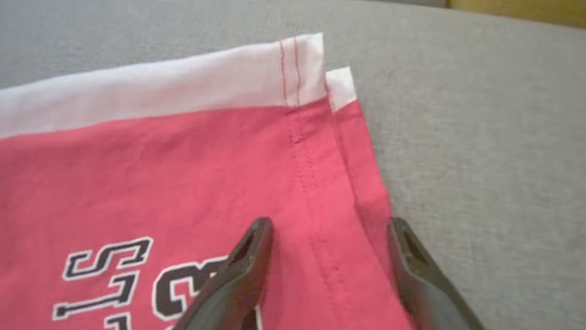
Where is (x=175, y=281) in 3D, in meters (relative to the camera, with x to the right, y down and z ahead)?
(-0.041, 0.040, 0.101)

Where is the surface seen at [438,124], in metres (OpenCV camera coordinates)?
(0.074, -0.021, 0.144)

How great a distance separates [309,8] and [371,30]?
0.046 metres

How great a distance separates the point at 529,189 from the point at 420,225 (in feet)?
0.195

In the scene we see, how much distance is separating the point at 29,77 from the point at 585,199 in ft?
0.947

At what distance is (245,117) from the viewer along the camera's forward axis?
5.16 inches

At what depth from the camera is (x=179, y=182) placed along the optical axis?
125 millimetres

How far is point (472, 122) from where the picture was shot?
14.5 centimetres

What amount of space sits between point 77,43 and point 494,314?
254 mm

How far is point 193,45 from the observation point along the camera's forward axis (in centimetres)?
18.4

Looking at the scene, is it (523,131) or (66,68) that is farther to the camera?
(66,68)

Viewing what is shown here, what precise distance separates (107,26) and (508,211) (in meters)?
0.246

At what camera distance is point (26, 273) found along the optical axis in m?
0.106

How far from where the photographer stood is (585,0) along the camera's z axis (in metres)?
0.255

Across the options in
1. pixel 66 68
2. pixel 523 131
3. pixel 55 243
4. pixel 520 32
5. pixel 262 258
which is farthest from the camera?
pixel 520 32

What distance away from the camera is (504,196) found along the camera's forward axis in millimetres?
120

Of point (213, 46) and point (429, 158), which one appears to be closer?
point (429, 158)

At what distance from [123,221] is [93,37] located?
0.132 meters

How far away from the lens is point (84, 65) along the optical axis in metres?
0.175

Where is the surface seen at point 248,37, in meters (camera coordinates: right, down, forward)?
(-0.026, -0.077, 0.191)

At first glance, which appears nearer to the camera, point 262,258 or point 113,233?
point 262,258

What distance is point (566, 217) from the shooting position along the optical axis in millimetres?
114

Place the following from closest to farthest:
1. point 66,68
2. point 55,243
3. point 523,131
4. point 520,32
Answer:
point 55,243 → point 523,131 → point 66,68 → point 520,32
